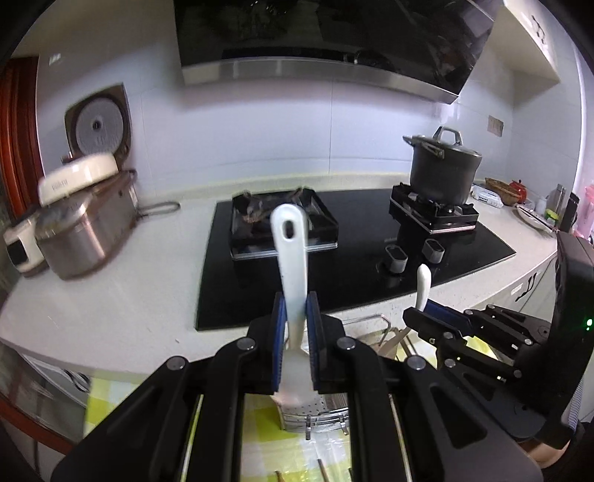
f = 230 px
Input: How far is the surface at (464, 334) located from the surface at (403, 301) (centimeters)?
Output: Around 20.8 centimetres.
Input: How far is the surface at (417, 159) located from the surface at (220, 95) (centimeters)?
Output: Around 59.0 centimetres.
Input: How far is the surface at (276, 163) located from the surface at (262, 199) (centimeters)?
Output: Around 25.6 centimetres.
